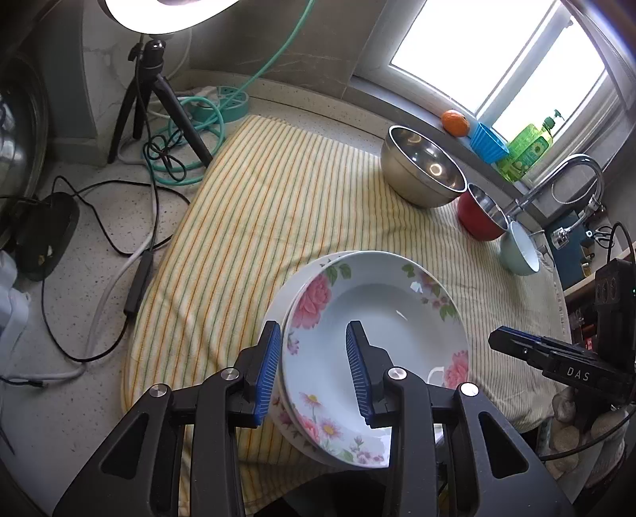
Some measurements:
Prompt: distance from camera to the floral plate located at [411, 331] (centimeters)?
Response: 21.3 cm

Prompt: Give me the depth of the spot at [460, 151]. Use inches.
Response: 18.6 in

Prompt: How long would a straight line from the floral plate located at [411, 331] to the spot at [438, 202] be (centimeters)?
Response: 19.2 cm

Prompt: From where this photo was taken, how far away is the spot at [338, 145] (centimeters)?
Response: 36.0 cm

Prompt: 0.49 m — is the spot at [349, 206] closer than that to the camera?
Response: Yes

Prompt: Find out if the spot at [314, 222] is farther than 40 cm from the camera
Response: No

